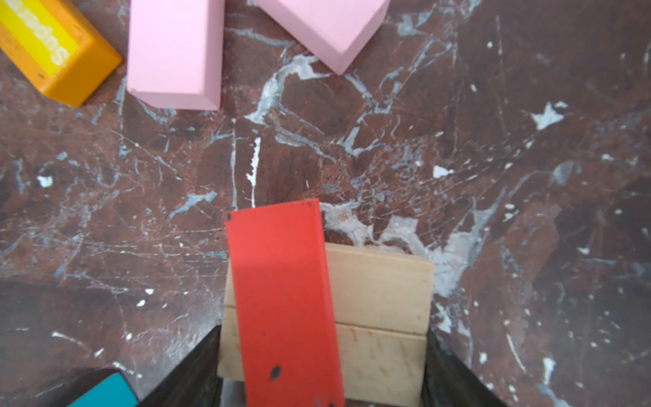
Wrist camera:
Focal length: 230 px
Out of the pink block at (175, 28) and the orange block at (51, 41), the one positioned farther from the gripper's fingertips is the orange block.
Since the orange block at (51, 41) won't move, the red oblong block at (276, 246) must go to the left in the image to meet it.
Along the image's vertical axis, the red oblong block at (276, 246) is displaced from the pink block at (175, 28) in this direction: down.
